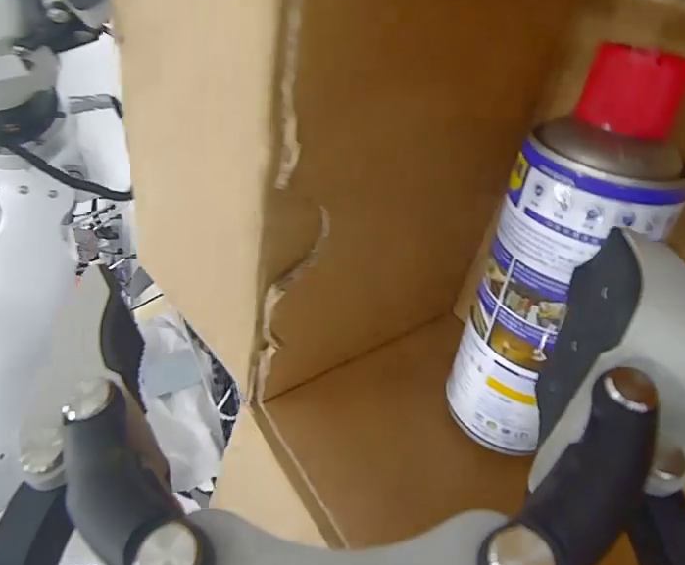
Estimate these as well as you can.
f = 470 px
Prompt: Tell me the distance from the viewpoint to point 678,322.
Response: 8 cm

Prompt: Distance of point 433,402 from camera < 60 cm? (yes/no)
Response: yes

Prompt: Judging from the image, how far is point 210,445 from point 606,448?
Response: 92 cm

